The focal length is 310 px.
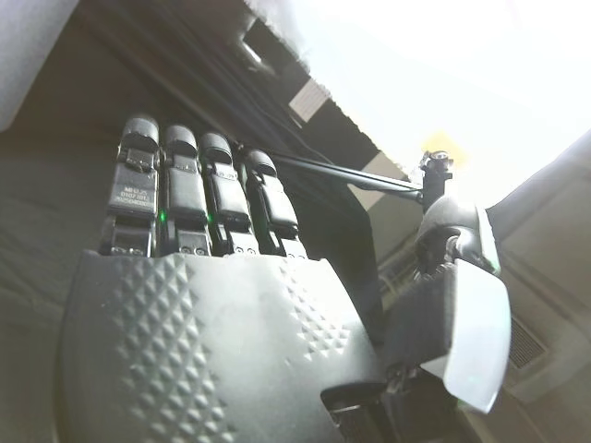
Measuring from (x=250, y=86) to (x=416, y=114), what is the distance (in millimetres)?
474

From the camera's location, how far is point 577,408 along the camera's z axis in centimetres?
137.3

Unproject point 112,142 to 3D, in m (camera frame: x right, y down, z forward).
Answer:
(-0.340, -0.178, 0.534)

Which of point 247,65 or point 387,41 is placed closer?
point 387,41

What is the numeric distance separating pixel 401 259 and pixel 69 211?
6.681 feet

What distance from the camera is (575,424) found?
4.470ft

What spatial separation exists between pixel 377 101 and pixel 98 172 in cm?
49.5

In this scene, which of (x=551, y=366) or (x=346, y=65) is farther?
(x=551, y=366)

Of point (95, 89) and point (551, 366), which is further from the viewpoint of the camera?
point (551, 366)

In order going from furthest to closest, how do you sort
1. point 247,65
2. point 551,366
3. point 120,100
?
point 551,366
point 247,65
point 120,100

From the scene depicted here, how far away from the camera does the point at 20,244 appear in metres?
0.389

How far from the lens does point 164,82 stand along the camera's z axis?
2.076 ft

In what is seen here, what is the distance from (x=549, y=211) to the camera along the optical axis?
1.599 metres

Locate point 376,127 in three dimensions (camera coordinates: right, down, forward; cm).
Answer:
(13.6, -22.1, 58.5)

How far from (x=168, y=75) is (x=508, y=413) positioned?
195.5 centimetres

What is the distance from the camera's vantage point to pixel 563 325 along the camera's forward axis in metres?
1.415

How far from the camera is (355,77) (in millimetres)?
532

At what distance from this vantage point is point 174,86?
2.113ft

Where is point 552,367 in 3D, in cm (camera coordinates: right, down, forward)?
(116.0, 58.3, 139.9)

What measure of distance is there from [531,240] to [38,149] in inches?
77.50

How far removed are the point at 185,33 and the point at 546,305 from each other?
1.839m

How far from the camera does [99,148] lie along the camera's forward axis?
0.513 metres

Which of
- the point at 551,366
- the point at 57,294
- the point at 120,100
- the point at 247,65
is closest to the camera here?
the point at 57,294
